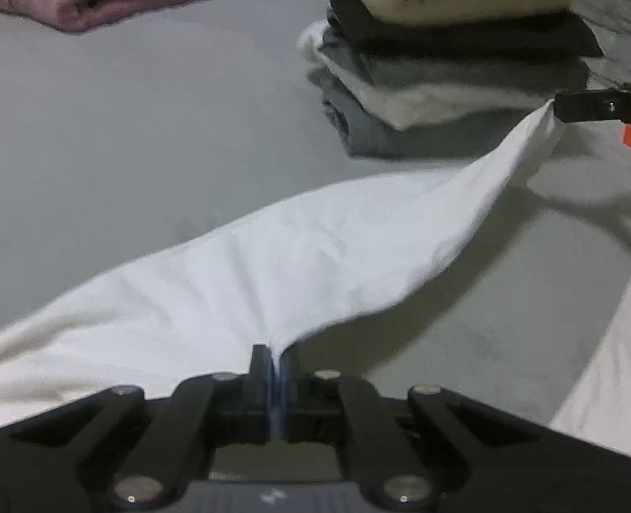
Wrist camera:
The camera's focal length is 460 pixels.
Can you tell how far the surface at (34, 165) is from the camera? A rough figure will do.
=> 12 in.
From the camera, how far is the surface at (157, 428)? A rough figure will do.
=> 3 in.
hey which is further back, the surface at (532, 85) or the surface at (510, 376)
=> The surface at (532, 85).
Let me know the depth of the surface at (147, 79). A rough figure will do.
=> 17 in.
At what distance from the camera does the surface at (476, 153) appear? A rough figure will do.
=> 14 in.
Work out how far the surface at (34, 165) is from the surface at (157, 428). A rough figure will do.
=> 13 in.
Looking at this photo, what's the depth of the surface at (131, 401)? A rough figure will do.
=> 3 in.
